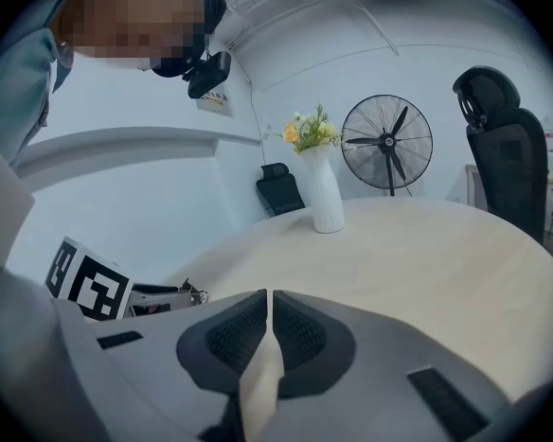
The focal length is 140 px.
Quick one: the pedestal fan near [387, 145] nearer the lens than pixel [246, 102]?
1) Yes 2) No
1
camera to pixel [233, 274] longer than camera to pixel [257, 180]?
1) No 2) Yes
1
Would you say pixel [376, 182] is behind pixel [258, 131], depth-wise, from the camera's view?
1) Yes 2) No
2
